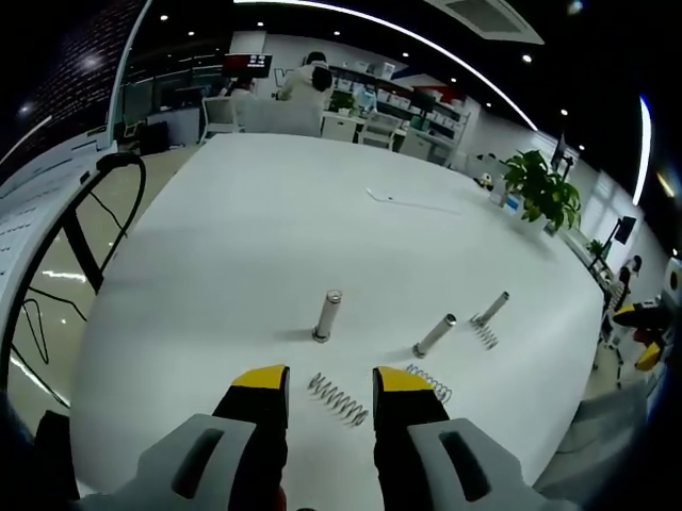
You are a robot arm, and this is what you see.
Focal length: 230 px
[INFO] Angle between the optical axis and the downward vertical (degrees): 52
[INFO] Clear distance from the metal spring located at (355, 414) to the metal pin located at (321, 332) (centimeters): 3
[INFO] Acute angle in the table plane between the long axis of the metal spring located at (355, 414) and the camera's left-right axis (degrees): 40
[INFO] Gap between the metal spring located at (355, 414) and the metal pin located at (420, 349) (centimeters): 8
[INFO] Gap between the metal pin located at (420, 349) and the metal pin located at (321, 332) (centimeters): 9
